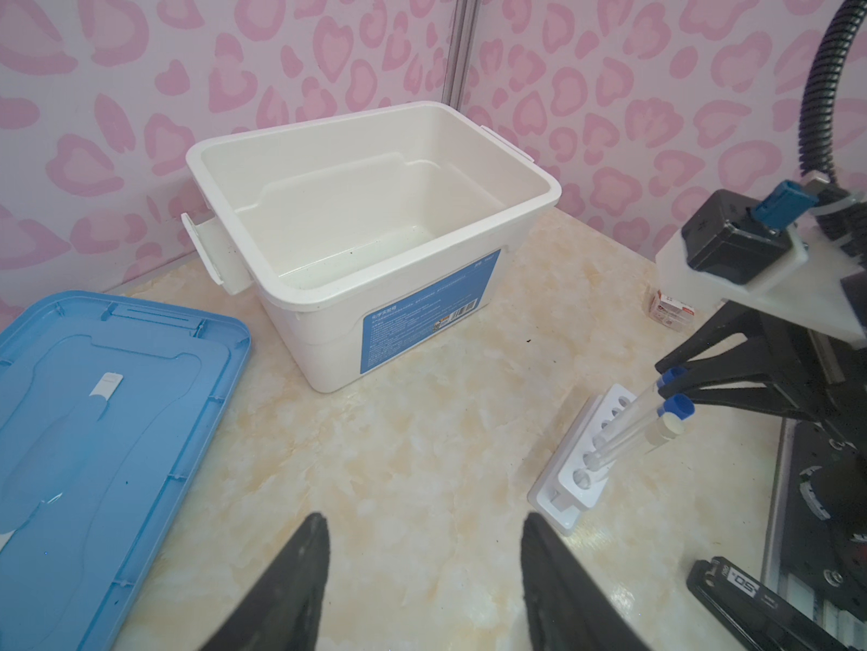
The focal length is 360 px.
Operator: How far are the pincers' tips from the blue cap near 679,405? Use cm.
Robot: 23.6 centimetres
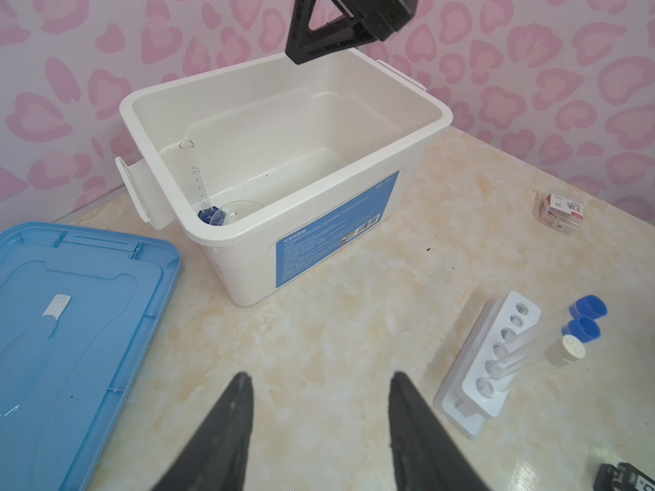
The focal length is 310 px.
Operator: How far are the pincers' tips from the blue lid near 583,326? Use cm.
Robot: 23.6 centimetres
